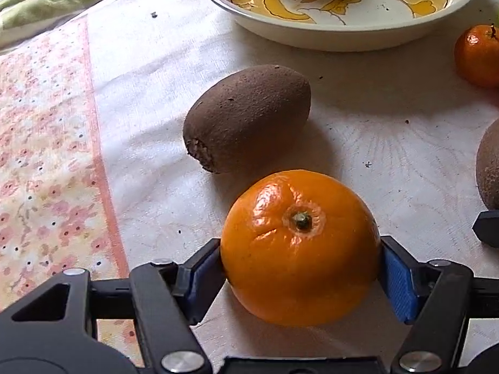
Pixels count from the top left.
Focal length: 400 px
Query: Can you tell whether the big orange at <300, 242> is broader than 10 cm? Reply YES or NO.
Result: NO
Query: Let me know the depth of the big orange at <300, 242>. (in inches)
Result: roughly 4.7 in
